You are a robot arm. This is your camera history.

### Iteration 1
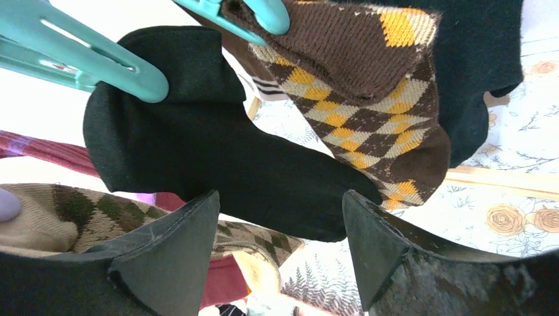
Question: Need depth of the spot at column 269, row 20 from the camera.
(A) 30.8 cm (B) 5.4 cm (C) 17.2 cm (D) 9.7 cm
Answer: D


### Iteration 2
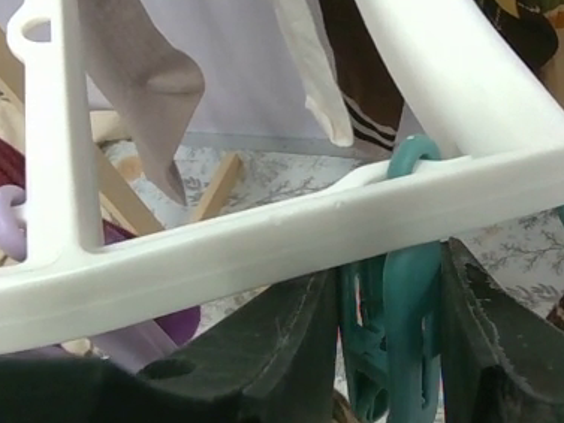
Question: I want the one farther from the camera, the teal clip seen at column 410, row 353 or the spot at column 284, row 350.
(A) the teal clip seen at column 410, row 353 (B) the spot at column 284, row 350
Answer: A

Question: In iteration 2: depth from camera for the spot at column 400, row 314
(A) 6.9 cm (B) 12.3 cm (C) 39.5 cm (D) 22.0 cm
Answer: B

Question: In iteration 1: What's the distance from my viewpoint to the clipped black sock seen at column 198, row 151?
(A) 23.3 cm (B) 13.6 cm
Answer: B

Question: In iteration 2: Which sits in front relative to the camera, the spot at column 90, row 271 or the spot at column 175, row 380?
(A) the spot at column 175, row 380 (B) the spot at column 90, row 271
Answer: A

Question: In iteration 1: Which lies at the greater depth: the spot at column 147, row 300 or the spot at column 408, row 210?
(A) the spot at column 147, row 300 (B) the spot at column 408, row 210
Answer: B

